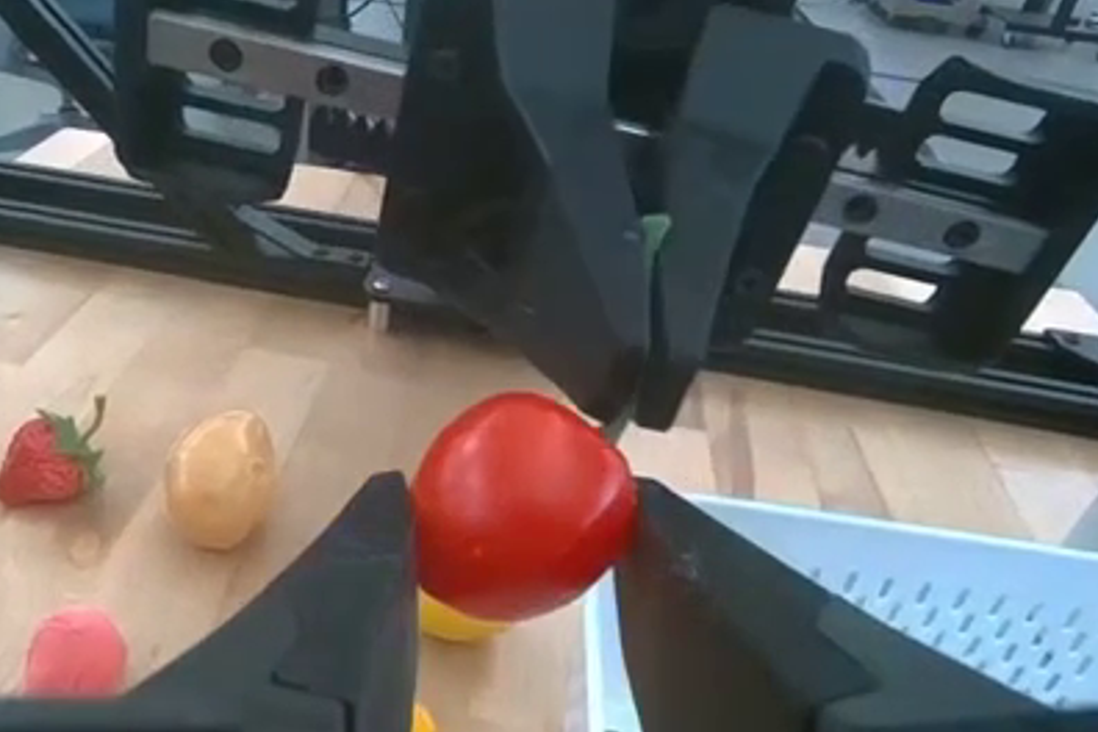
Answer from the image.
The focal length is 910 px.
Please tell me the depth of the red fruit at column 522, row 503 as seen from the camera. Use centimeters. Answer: Depth: 9.2 cm.
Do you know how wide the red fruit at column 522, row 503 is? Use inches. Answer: Probably around 0.9 in.
